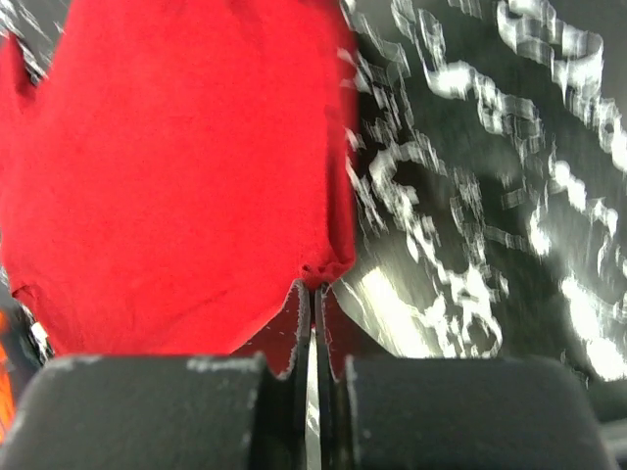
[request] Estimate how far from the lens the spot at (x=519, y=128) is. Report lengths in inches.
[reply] 10.2
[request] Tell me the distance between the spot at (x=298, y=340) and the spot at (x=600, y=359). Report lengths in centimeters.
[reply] 26.6
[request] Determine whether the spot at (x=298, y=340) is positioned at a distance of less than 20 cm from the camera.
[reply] yes
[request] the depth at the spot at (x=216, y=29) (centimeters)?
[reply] 33.8
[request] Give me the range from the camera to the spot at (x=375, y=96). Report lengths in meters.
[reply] 0.299
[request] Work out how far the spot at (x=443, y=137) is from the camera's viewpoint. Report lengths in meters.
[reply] 0.281
